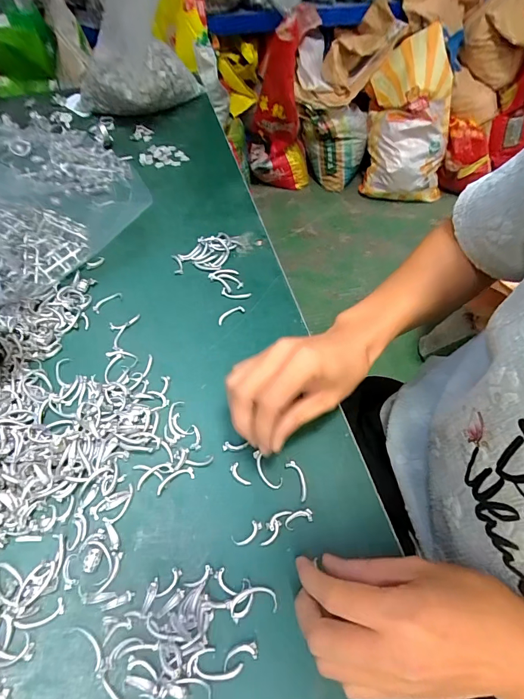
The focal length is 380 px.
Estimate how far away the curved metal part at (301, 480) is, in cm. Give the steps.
Endpoints: (287, 462), (306, 501)
Actual span ~ 3.2 cm
Span in the image = sqrt((306 - 287)**2 + (501 - 462)**2) = 43 px
Distance from the camera = focal length * actual span / span in the image = 380 * 3.2 / 43 = 28.3 cm
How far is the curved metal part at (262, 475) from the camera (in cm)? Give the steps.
Endpoints: (252, 453), (280, 487)
Actual span ~ 3.3 cm
Span in the image = sqrt((280 - 252)**2 + (487 - 453)**2) = 44 px
Distance from the camera = focal length * actual span / span in the image = 380 * 3.3 / 44 = 28.5 cm
